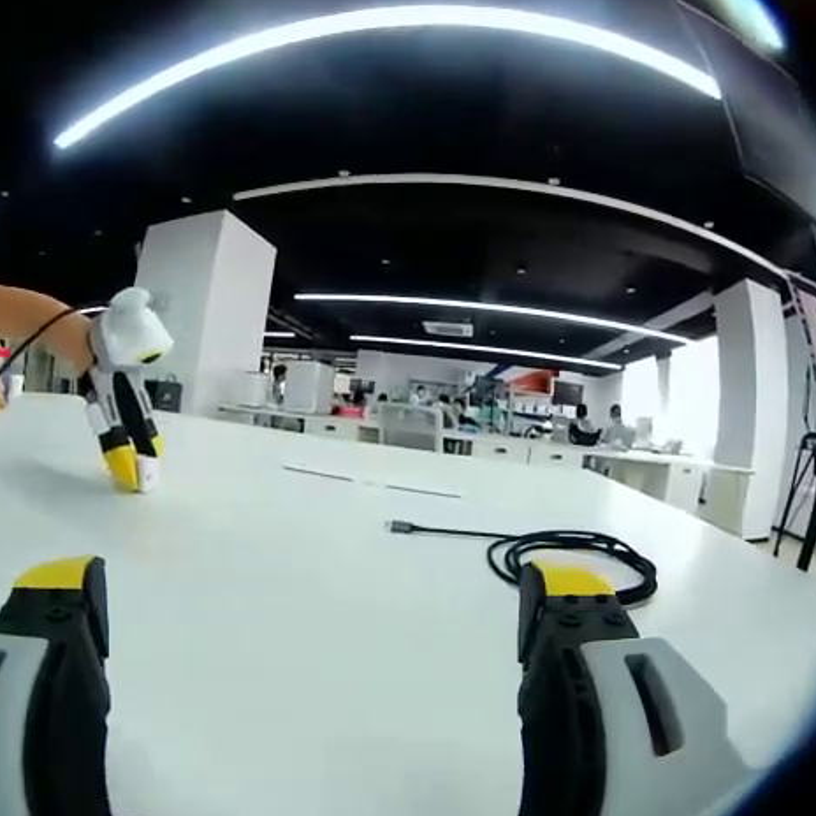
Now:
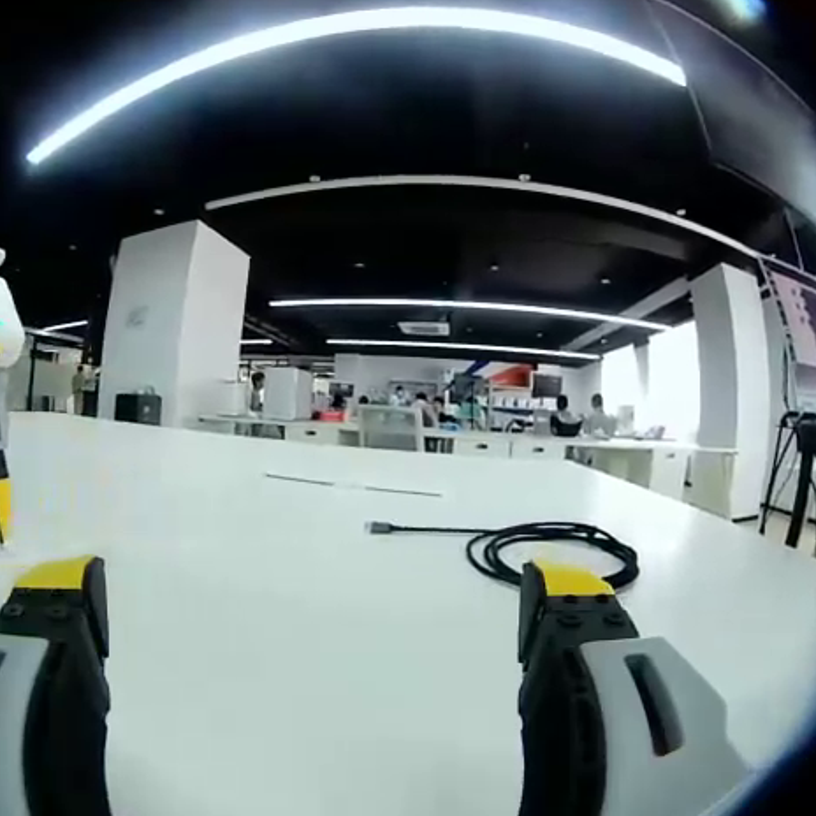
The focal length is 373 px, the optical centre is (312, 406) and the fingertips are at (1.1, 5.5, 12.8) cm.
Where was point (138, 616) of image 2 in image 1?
[146, 605]
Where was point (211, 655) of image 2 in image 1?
[219, 648]
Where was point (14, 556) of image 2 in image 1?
[25, 539]
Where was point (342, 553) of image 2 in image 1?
[357, 550]
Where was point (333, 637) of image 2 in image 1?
[346, 638]
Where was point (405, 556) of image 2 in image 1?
[422, 557]
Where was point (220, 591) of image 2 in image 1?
[232, 584]
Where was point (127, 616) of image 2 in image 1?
[135, 605]
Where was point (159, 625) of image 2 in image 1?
[167, 615]
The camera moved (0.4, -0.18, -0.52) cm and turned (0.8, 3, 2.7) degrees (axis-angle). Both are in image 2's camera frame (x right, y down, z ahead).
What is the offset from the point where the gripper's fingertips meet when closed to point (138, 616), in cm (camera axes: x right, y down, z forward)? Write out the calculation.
Match in image 1: (146, 605)
Lens distortion: too large to triangulate
Depth by eye ~ 16.7 cm
Right of the camera ~ -9.8 cm
Down from the camera ~ 11.8 cm
Offset = (right, down, depth) - fingertips = (-9.8, 11.8, 16.7) - (1.1, 5.5, 12.8) = (-10.9, 6.3, 3.9) cm
Between the fingers? no
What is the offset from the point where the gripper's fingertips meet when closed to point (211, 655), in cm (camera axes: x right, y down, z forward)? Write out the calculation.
Match in image 1: (219, 648)
Lens distortion: too large to triangulate
Depth by eye ~ 14.5 cm
Right of the camera ~ -4.8 cm
Down from the camera ~ 12.0 cm
Offset = (right, down, depth) - fingertips = (-4.8, 12.0, 14.5) - (1.1, 5.5, 12.8) = (-5.9, 6.5, 1.7) cm
Between the fingers? no
